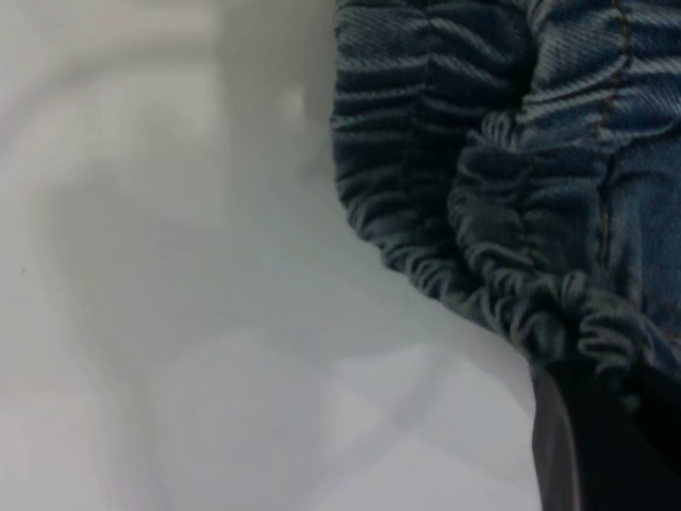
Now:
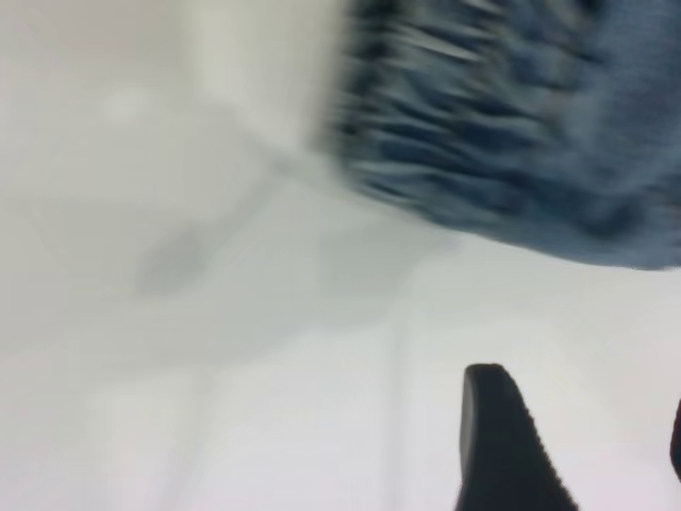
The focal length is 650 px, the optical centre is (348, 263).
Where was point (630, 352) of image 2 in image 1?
out of view
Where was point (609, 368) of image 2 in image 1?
out of view
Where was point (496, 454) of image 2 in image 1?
on the gripper
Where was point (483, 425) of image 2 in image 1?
on the gripper
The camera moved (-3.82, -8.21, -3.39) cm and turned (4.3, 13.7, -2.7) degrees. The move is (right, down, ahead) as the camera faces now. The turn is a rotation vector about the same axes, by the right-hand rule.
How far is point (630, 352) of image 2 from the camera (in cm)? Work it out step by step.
In image 1: out of view, so can't triangulate
Estimated depth ≈ 27.0 cm
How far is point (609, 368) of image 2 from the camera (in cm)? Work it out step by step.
In image 1: out of view, so can't triangulate
Estimated depth ≈ 26.7 cm
